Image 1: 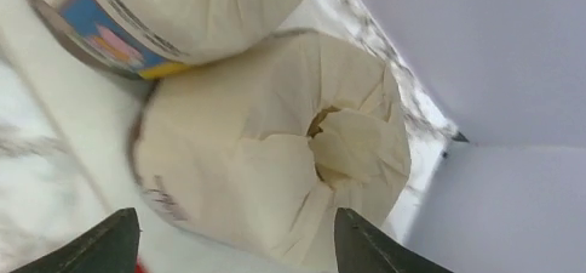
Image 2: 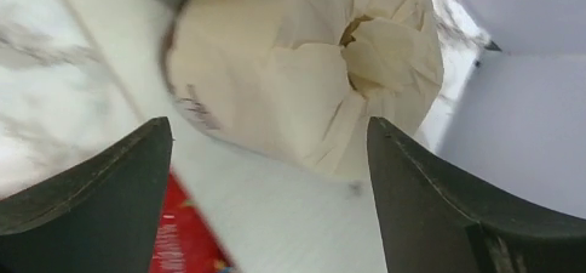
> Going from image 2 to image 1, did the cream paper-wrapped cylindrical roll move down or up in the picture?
Down.
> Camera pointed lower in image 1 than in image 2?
No.
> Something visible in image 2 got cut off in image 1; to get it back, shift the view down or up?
Down.
